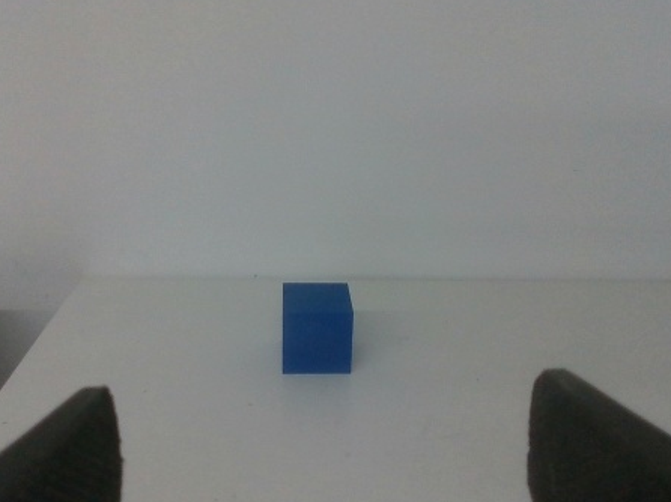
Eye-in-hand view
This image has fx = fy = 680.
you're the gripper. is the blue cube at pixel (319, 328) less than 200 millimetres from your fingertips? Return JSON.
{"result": false}

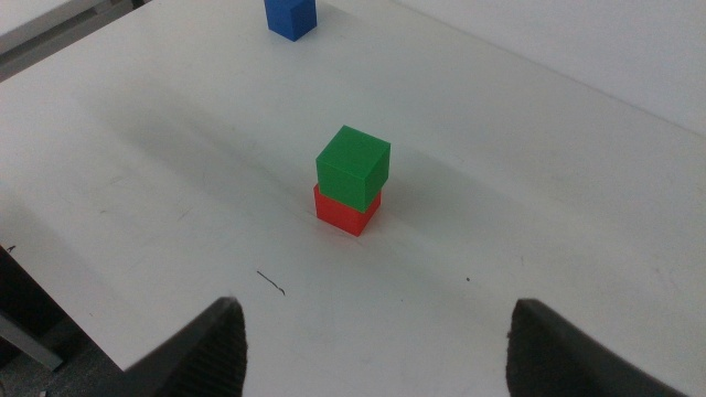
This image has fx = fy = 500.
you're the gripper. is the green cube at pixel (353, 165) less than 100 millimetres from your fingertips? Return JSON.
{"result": false}

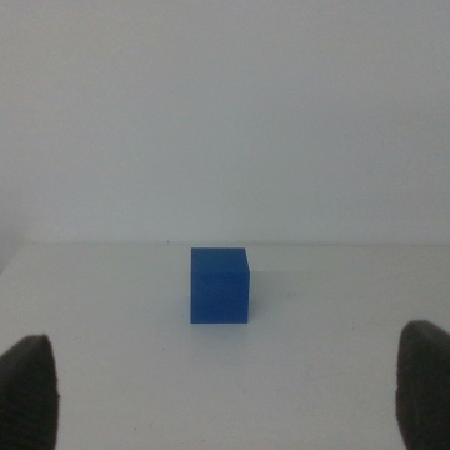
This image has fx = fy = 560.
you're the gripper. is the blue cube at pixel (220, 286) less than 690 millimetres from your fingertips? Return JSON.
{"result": true}

